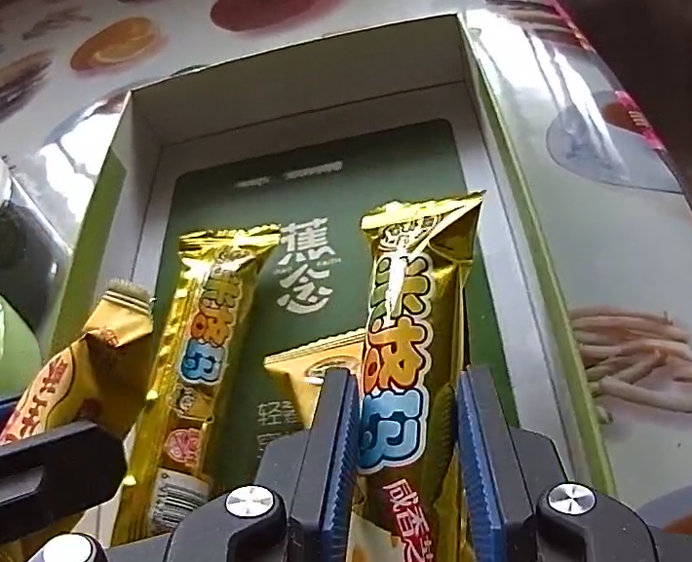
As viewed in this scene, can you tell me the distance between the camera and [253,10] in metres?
0.35

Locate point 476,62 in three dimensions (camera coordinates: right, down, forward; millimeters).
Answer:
(46, -78, 202)

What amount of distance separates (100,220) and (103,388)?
0.10m

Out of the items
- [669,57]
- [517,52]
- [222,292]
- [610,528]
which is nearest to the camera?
[610,528]

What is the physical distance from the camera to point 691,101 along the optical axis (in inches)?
17.55

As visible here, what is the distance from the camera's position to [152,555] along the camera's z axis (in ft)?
0.25

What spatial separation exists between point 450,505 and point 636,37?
1.642 feet

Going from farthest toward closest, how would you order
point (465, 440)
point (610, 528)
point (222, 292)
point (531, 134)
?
1. point (531, 134)
2. point (222, 292)
3. point (465, 440)
4. point (610, 528)

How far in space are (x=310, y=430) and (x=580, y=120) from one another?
0.18m

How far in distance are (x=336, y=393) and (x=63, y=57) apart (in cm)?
38.9

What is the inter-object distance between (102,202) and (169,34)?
0.645 feet

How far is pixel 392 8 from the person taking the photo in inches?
12.04

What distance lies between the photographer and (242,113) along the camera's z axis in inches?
9.98

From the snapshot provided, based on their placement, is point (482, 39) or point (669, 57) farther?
point (669, 57)

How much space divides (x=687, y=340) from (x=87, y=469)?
0.527 ft

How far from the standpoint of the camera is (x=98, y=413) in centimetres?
12.7

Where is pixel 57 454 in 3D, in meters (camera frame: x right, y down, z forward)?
(-0.059, 0.036, 0.109)

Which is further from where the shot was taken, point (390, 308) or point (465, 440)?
point (390, 308)

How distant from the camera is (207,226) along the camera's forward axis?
0.758ft

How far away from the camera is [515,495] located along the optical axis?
8.2 centimetres

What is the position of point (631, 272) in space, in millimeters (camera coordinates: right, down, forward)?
(89, -2, 174)

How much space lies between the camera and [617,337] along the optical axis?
16.2 centimetres
